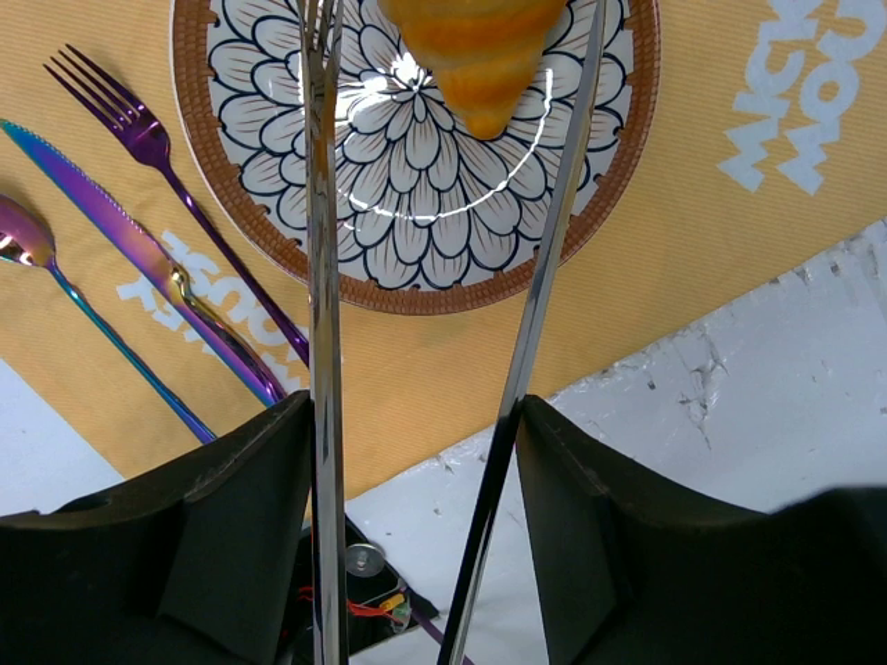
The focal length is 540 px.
A person stands in front of the camera, facing it. Which of their hands, left or right, is nearer to the fork at (146, 139)?
right
Which way should the camera turn, right or left, for the fork at (146, 139) to leave the frame before whatever is at the centre of the current view does?
right
